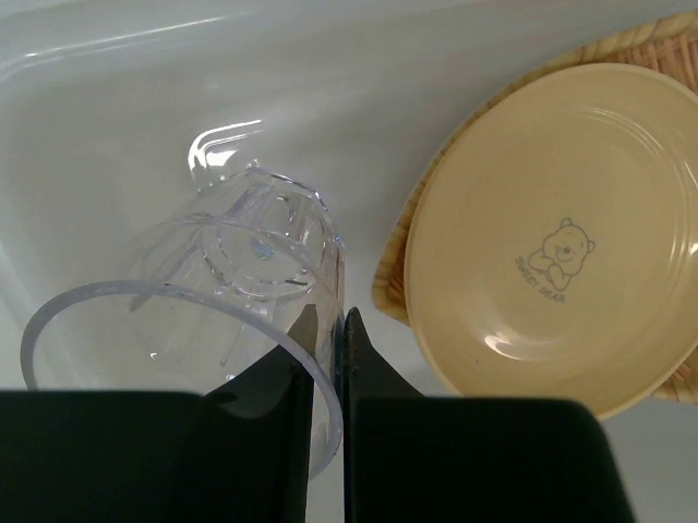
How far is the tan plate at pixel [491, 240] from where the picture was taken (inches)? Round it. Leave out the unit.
10
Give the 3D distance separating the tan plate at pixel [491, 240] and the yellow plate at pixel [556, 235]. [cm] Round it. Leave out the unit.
4
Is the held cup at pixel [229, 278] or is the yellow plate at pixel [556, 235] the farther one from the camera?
yellow plate
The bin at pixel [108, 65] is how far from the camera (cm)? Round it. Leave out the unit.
22
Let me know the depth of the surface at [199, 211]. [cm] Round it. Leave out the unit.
24
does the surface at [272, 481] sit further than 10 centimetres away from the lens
No.
